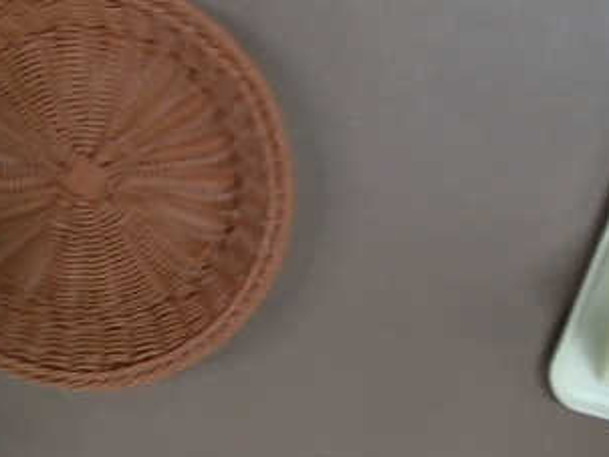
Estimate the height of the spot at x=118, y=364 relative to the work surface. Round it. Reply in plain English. The spot at x=118, y=364 is 5 centimeters above the work surface.
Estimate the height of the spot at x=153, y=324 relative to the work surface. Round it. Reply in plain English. Measured up from the work surface, the spot at x=153, y=324 is at 3 centimeters.
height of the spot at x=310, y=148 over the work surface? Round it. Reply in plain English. Measured up from the work surface, the spot at x=310, y=148 is at 0 centimeters.
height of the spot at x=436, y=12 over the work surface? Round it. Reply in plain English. Relative to the work surface, the height of the spot at x=436, y=12 is 0 centimeters.
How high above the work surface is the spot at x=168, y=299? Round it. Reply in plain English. Relative to the work surface, the height of the spot at x=168, y=299 is 2 centimeters.
